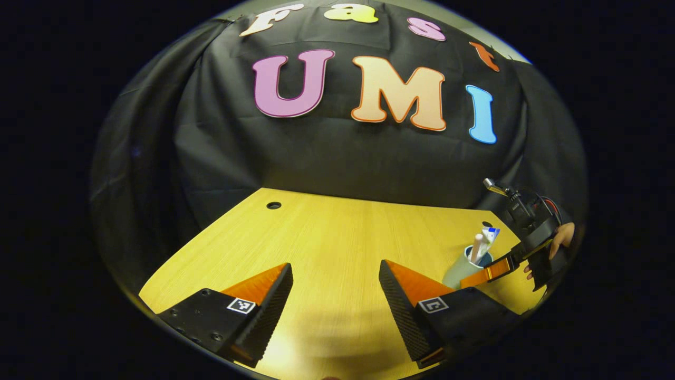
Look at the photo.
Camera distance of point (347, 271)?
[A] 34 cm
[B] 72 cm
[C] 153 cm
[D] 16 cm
A

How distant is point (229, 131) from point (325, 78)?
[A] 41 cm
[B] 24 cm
A

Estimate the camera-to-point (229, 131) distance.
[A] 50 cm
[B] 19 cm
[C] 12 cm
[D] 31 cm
A

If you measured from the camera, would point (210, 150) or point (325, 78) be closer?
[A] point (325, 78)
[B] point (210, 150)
A

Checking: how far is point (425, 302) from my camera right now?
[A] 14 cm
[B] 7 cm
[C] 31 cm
B

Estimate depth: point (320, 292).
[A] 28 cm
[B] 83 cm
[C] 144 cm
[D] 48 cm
A

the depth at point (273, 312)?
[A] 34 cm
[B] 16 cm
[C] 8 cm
C

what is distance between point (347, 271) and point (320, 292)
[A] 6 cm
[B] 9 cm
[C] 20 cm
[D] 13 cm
B

